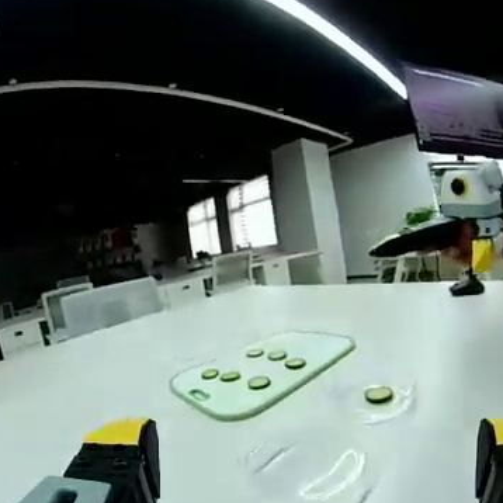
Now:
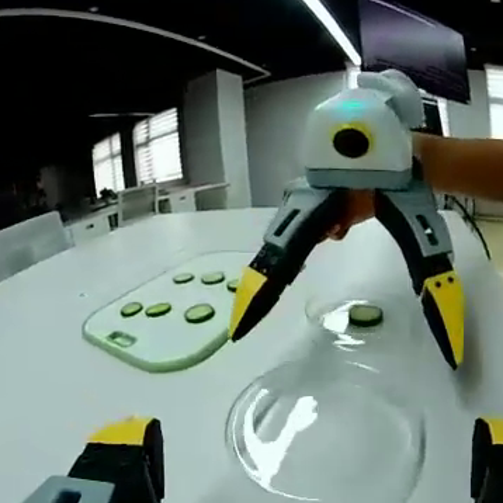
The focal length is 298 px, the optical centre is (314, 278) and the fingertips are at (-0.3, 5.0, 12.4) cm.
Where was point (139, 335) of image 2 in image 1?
[213, 393]
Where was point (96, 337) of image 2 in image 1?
[180, 391]
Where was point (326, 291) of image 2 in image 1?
[359, 374]
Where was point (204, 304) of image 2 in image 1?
[264, 376]
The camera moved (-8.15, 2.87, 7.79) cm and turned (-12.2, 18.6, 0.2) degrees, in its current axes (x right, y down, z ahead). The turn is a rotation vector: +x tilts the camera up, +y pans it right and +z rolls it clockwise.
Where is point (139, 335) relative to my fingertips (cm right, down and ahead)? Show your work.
Same point in image 1: (213, 393)
Lens distortion: too large to triangulate
Depth by eye ≈ 25.3 cm
Right of the camera ≈ -17.3 cm
Down from the camera ≈ 5.6 cm
From the fingertips = (right, down, depth) − fingertips = (-17.3, 5.6, 25.3) − (-0.3, 5.0, 12.4) = (-17.0, 0.6, 12.9) cm
Is that point where the fingertips would close? no
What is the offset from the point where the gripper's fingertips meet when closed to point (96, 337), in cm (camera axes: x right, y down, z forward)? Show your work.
Same point in image 1: (180, 391)
Lens distortion: too large to triangulate
Depth by eye ≈ 24.6 cm
Right of the camera ≈ -23.0 cm
Down from the camera ≈ 6.3 cm
From the fingertips = (right, down, depth) − fingertips = (-23.0, 6.3, 24.6) − (-0.3, 5.0, 12.4) = (-22.7, 1.3, 12.2) cm
Is that point where the fingertips would close? no
